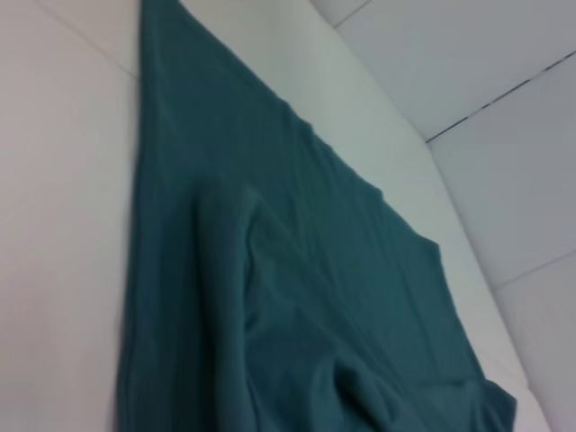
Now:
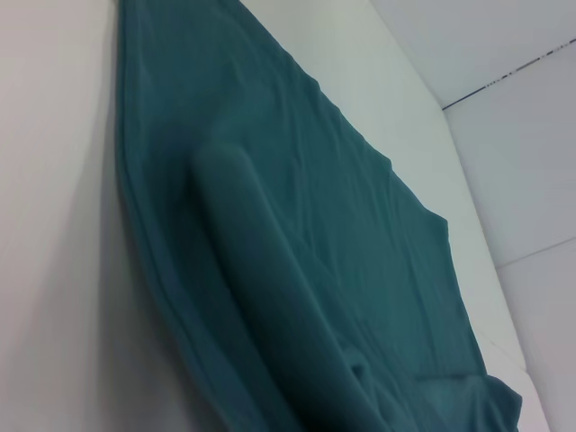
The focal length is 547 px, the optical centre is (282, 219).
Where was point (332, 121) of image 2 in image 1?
[326, 158]
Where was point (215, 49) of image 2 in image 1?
[221, 101]
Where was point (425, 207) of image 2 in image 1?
[416, 232]
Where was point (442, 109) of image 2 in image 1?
[425, 142]
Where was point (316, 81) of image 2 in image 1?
[309, 124]
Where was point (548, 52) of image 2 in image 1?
[525, 81]
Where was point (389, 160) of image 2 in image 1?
[380, 190]
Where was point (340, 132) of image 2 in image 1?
[334, 168]
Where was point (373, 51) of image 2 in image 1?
[358, 93]
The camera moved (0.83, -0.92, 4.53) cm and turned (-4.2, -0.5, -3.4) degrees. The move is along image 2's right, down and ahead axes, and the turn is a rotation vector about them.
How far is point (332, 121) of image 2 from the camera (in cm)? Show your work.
In image 1: (326, 158)
Lens distortion: small
Without the rotation = (326, 158) rotated by (4.2, 0.5, 3.4) degrees = (336, 120)
Shift in x = 336 - 332 = 4 px, too small to triangulate
Depth ≈ 52.6 cm
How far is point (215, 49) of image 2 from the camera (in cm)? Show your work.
In image 1: (221, 101)
Lens distortion: small
Without the rotation = (221, 101) rotated by (4.2, 0.5, 3.4) degrees = (233, 55)
Shift in x = 233 - 215 = 18 px
Pixels from centre = 233 - 282 = -49 px
Depth = (focal length * move right - pixels from centre * move ahead) / shift = (547 * 0.83 - (-49) * 4.53) / 18 = (454.01 - (-221.97)) / 18 = 675.98 / 18 = 37.6 cm
